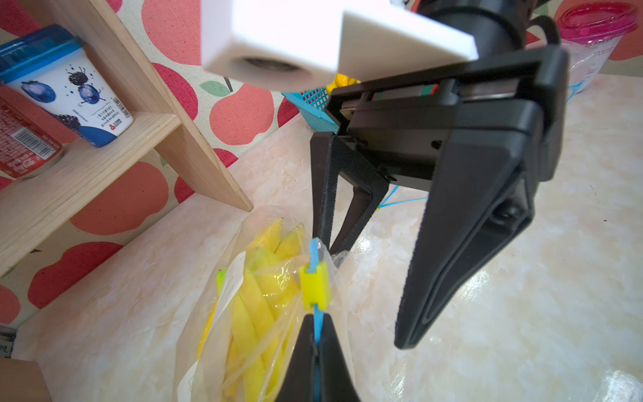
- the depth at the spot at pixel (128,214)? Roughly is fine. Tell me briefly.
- The range from the camera to the spot at pixel (128,214) is 52 cm.
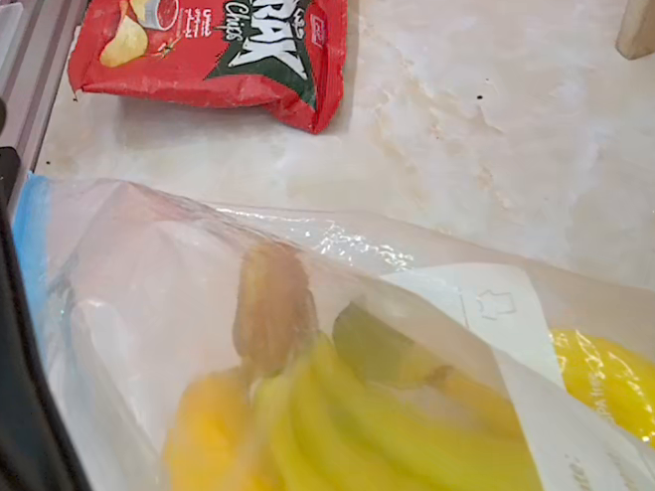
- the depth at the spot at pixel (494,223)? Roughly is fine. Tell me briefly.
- The range from the camera to the spot at pixel (494,223) is 40 cm.
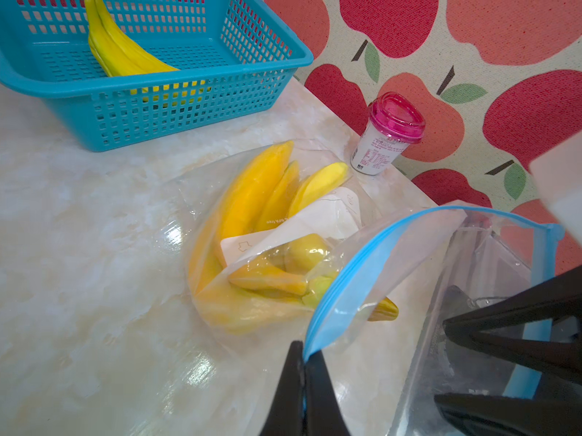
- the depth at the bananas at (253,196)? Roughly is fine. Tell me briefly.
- The range from the camera to the bananas at (253,196) is 25 cm.
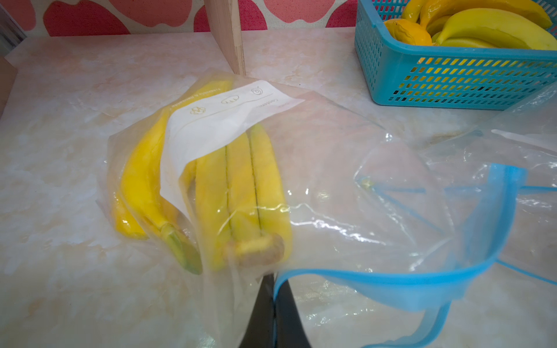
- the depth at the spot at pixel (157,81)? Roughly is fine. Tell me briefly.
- The range from the camera to the spot at pixel (157,81) is 36 cm.
